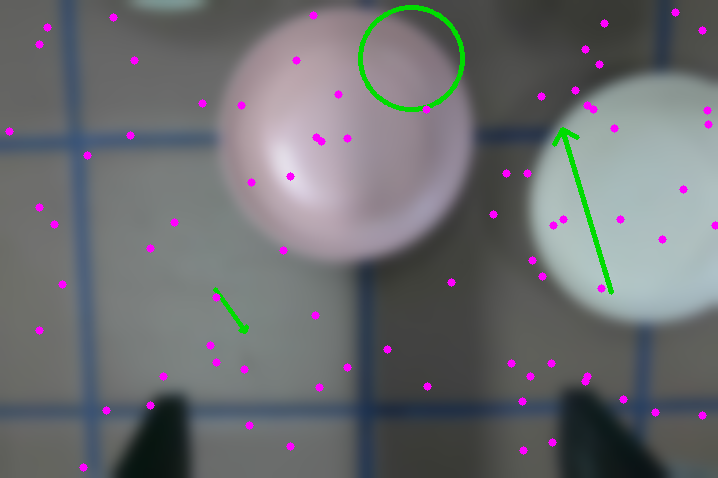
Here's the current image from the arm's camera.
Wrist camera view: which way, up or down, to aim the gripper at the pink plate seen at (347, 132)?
Up
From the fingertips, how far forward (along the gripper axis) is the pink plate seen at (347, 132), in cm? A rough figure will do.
36 centimetres
